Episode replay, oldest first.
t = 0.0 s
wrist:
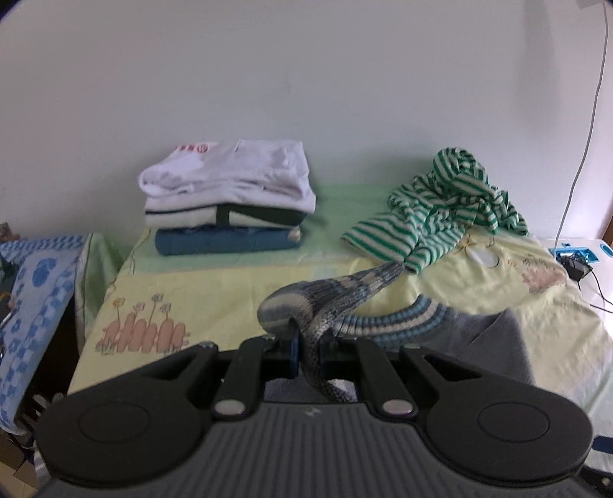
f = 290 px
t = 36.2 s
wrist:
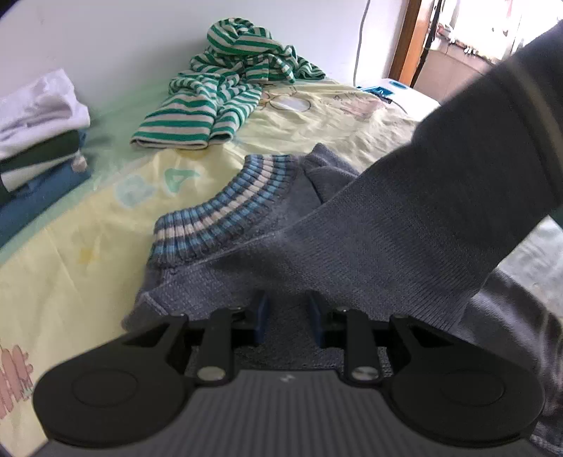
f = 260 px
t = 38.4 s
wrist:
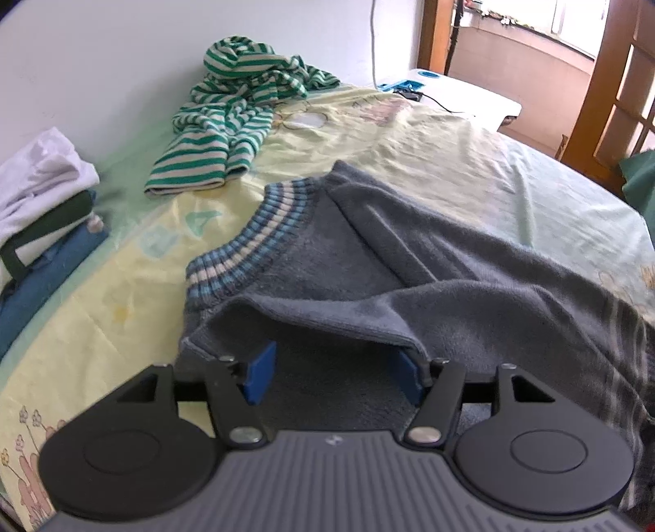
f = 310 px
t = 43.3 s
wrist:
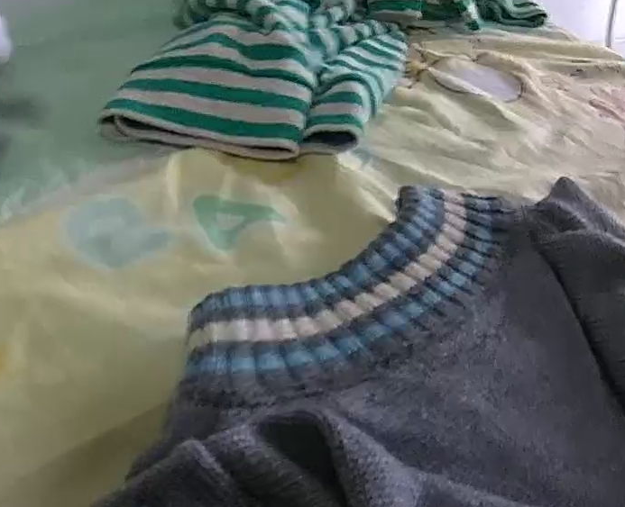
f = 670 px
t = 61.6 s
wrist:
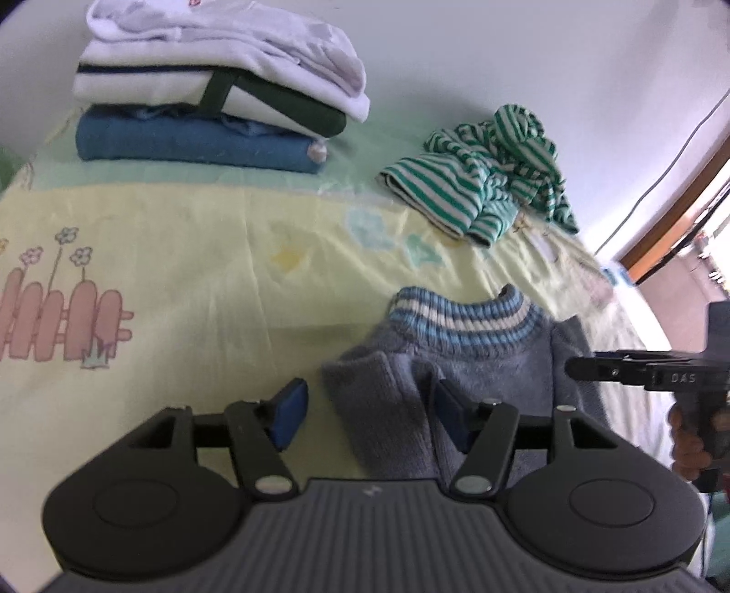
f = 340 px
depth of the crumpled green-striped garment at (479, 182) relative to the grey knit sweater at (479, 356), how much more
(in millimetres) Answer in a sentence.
The additional distance from the camera to the crumpled green-striped garment at (479, 182), beyond the grey knit sweater at (479, 356), is 127 mm.
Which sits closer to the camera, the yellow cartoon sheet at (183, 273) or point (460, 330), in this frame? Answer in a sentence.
Between the yellow cartoon sheet at (183, 273) and point (460, 330), the one more in the foreground is the yellow cartoon sheet at (183, 273).
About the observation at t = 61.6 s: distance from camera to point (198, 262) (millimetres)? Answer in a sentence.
The camera sees point (198, 262) at a depth of 184 mm.
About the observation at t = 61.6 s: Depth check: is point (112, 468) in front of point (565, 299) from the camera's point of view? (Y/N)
Y
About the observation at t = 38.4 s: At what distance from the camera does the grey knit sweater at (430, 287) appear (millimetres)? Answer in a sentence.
From the lens, the grey knit sweater at (430, 287) is about 189 mm away.
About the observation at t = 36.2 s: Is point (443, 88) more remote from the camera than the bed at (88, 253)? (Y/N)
Y
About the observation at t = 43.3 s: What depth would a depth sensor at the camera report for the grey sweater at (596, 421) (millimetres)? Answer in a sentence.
The camera is separated from the grey sweater at (596, 421) by 201 mm.
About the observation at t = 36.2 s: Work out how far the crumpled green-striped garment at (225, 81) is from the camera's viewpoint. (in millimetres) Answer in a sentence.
In camera coordinates, the crumpled green-striped garment at (225, 81) has a depth of 366 mm.
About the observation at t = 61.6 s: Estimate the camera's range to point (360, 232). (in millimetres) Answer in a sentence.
The camera sees point (360, 232) at a depth of 268 mm.
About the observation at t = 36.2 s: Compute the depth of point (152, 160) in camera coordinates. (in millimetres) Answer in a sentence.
Along the camera's viewing axis, point (152, 160) is 259 mm out.
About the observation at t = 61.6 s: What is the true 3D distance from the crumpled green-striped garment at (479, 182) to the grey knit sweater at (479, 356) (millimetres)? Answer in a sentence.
Between the crumpled green-striped garment at (479, 182) and the grey knit sweater at (479, 356), the distance is 214 mm.
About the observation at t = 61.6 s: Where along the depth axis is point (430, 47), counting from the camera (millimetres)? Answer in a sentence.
In camera coordinates, point (430, 47) has a depth of 372 mm.
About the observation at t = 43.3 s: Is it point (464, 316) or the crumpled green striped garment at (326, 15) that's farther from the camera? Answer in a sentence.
Of point (464, 316) and the crumpled green striped garment at (326, 15), the more remote from the camera is the crumpled green striped garment at (326, 15).
